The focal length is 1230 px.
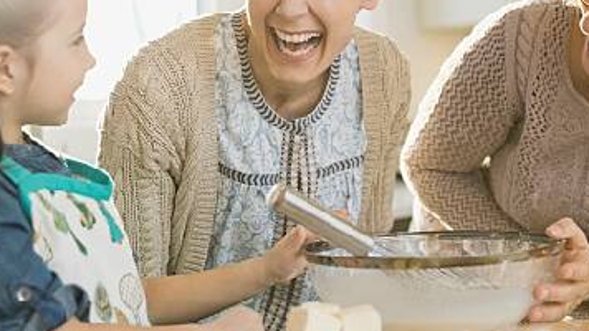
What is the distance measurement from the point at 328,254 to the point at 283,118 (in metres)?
0.59

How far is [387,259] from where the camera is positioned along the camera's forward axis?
1073mm

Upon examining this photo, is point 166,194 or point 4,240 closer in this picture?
point 4,240

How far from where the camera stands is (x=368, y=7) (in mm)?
1730

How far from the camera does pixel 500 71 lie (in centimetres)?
187

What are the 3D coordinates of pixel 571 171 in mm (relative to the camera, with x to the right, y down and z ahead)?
(417, 9, 1850)

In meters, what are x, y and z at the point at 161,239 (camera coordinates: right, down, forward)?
(-0.18, 0.10, 1.63)

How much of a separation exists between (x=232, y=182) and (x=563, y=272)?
1.92 ft

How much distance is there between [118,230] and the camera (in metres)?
1.38

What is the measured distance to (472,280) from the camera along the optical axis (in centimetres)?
108

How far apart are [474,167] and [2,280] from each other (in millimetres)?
1013

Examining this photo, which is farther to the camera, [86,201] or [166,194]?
[166,194]

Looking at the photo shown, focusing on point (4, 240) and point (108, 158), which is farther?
point (108, 158)

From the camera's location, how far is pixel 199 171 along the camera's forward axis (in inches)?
65.1

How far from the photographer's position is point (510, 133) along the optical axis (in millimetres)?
1938

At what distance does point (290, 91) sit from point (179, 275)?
0.32m

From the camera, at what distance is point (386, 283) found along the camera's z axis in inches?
42.7

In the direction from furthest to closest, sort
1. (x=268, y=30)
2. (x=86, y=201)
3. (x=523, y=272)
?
1. (x=268, y=30)
2. (x=86, y=201)
3. (x=523, y=272)

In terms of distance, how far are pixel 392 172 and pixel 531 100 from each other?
24 centimetres

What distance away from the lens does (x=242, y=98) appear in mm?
1705

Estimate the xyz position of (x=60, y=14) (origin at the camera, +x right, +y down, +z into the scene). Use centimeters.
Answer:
(-25, -16, 130)

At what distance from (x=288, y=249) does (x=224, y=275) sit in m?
0.12

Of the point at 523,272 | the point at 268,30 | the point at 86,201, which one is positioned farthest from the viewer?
the point at 268,30
